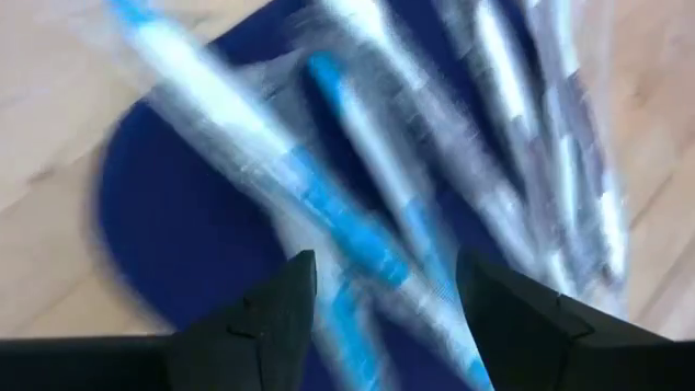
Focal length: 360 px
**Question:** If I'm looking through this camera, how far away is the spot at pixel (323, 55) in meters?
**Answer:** 0.118 m

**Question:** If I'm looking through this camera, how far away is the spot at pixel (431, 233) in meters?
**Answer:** 0.134 m

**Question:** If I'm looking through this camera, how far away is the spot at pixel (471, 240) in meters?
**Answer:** 0.146 m

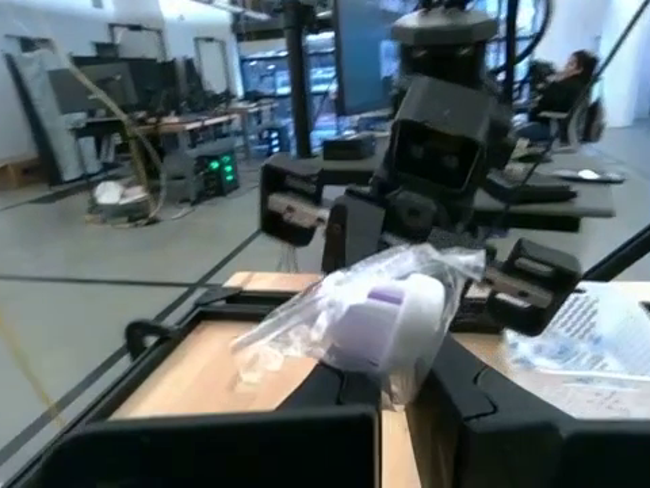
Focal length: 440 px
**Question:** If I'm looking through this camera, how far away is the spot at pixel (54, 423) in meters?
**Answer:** 1.780 m

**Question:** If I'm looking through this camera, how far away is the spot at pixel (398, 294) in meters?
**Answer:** 0.082 m

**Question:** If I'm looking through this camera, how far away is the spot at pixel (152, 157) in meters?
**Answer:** 4.645 m

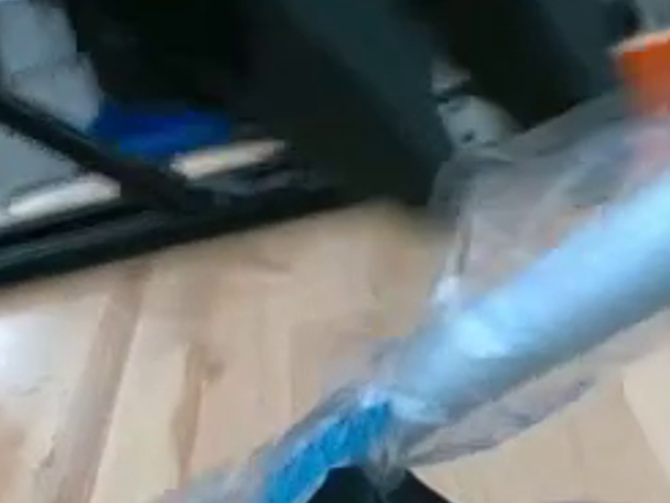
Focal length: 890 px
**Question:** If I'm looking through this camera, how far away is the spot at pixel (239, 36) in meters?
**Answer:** 0.116 m

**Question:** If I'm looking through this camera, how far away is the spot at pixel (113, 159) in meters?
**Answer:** 0.566 m

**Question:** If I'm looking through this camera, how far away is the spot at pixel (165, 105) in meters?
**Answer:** 0.146 m

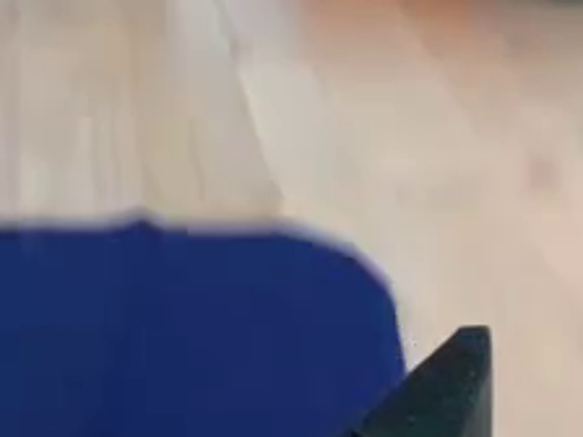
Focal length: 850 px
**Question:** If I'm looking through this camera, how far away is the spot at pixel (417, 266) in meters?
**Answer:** 0.317 m

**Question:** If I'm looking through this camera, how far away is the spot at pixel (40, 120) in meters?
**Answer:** 0.385 m

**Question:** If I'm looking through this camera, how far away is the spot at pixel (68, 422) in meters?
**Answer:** 0.275 m

